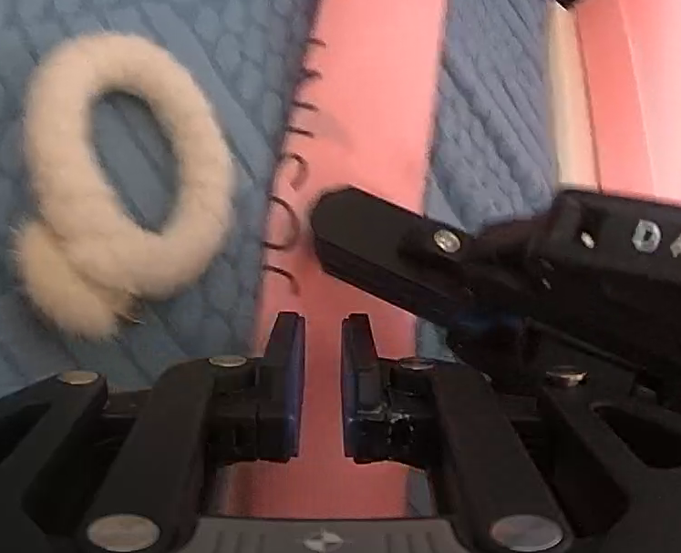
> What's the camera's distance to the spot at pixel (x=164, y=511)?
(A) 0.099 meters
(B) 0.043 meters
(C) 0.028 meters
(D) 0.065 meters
(D) 0.065 meters
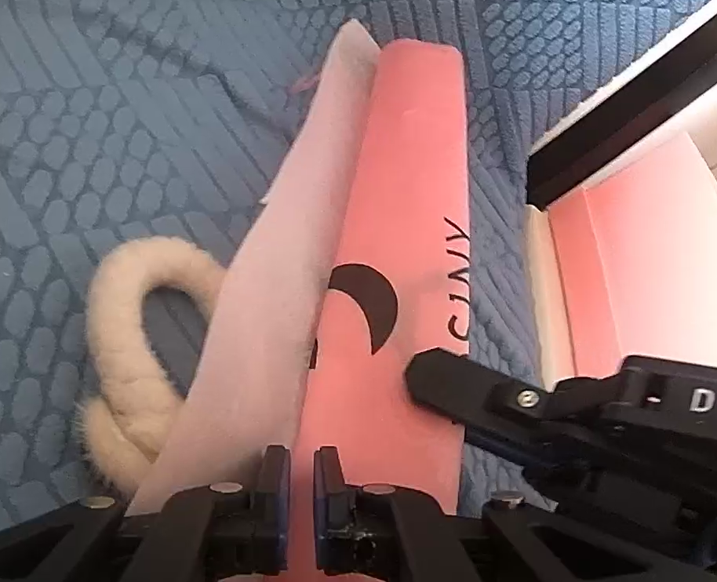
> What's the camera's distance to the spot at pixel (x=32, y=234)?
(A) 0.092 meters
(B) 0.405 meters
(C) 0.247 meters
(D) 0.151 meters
(D) 0.151 meters
